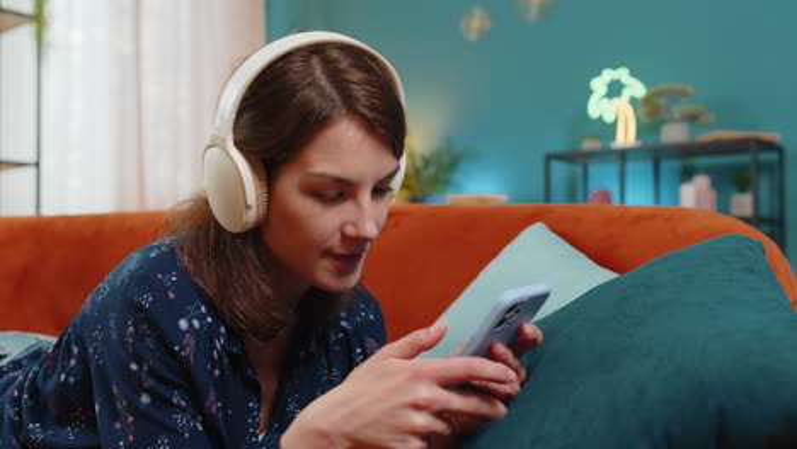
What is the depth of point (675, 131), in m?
3.56
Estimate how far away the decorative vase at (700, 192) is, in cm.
351.2
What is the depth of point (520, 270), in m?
1.14
